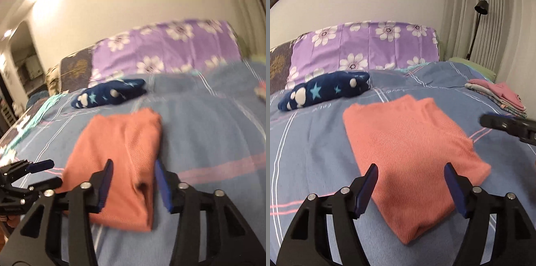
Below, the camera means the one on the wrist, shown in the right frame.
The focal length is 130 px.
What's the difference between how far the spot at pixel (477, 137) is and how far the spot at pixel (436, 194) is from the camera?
From the camera, the spot at pixel (477, 137) is more distant than the spot at pixel (436, 194) by 10.8 cm.
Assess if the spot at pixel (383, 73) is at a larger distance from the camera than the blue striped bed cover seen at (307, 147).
Yes.
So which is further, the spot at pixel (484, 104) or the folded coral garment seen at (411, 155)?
Of the spot at pixel (484, 104) and the folded coral garment seen at (411, 155), the one sitting further away is the spot at pixel (484, 104).
